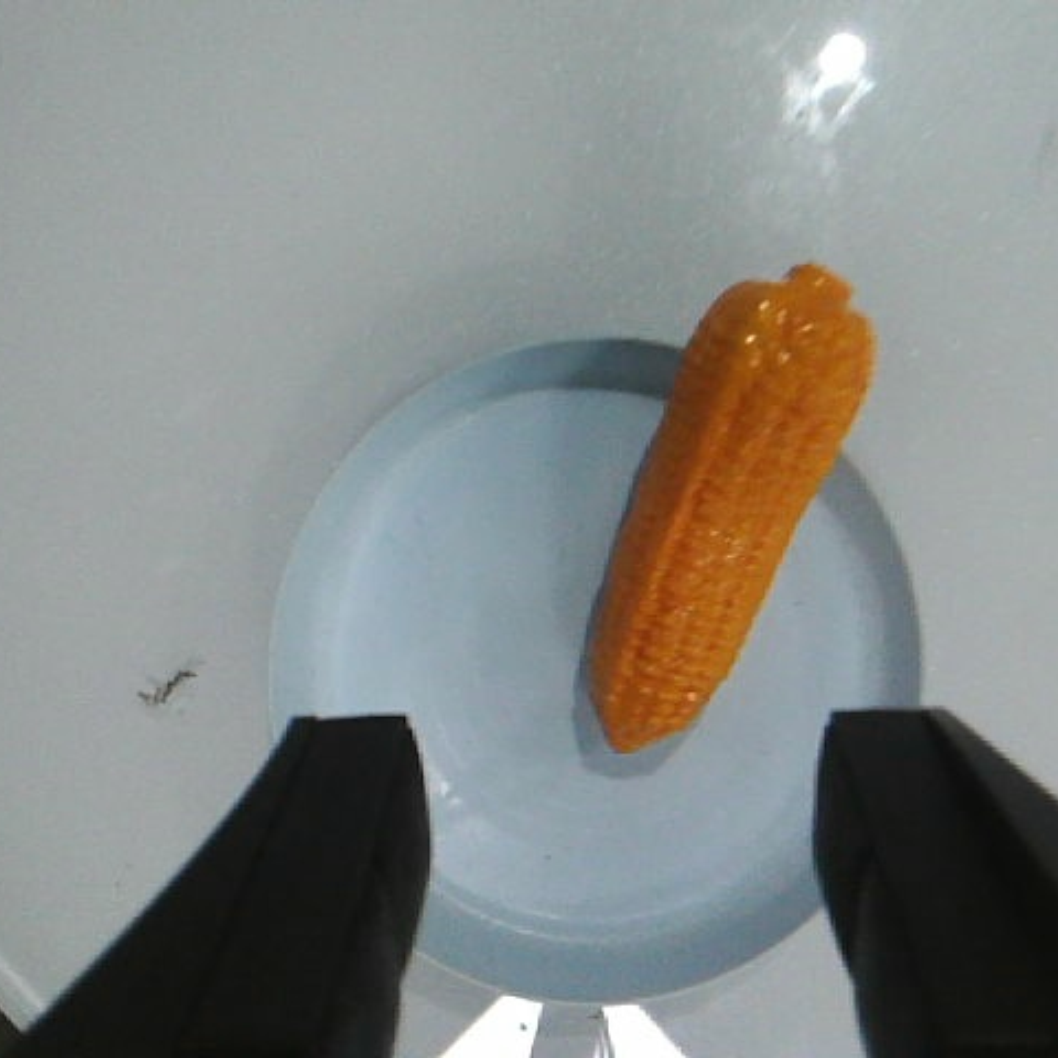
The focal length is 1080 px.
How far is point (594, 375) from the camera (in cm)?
32.1
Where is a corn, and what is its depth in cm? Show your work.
Location: (776, 362)
Edges: (641, 472), (788, 541)
Apparent size = sqrt((788 - 641)^2 + (541 - 472)^2) = 162 px
Real size ≈ 4.1 cm
Distance = focal length * real size / apparent size = 1080 * 4.1 / 162 = 27.3 cm
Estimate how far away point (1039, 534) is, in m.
0.33
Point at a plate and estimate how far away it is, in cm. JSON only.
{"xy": [600, 876], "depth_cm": 31.6}
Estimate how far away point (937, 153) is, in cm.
33.3
